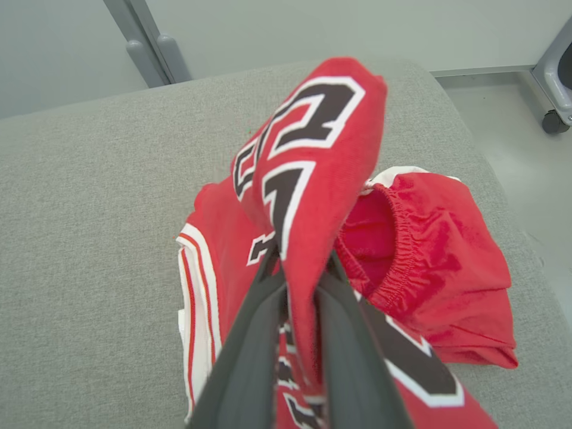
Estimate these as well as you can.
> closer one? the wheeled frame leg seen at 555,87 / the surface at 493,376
the surface at 493,376
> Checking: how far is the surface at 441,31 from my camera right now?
~67.8 cm
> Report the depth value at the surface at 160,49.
~66.6 cm
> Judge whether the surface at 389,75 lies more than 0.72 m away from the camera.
no
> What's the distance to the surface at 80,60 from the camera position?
~65.4 cm
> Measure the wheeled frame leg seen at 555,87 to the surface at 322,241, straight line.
~103.8 cm
